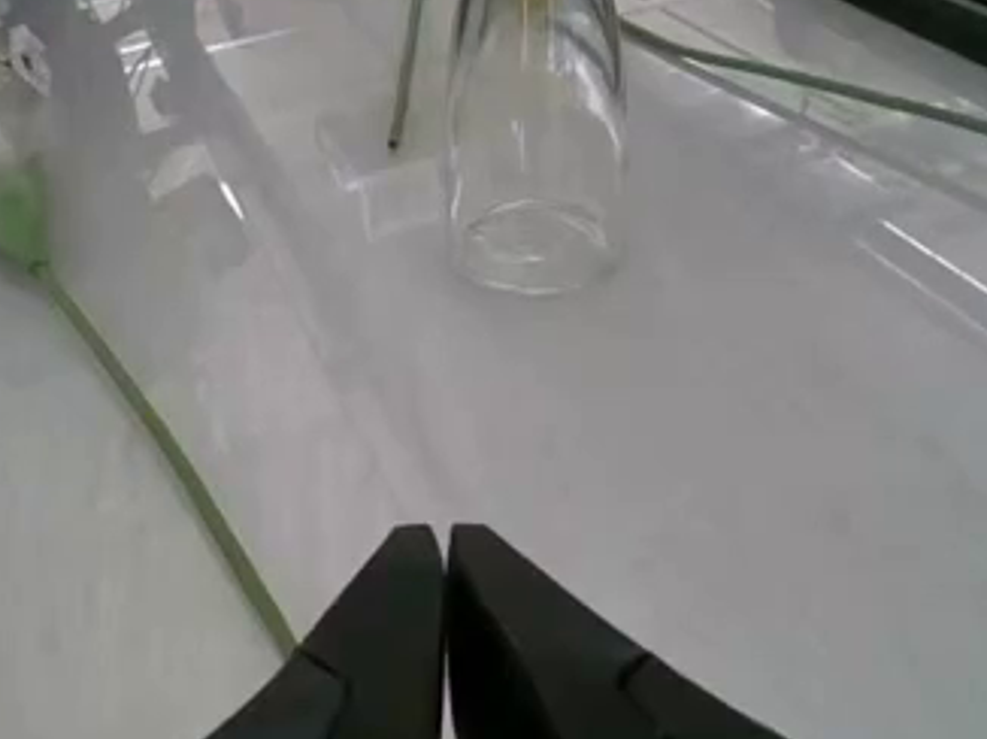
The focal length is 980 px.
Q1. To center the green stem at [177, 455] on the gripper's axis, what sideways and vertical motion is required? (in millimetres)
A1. 59 left and 51 down

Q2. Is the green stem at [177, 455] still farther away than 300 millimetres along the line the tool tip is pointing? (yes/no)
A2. No.

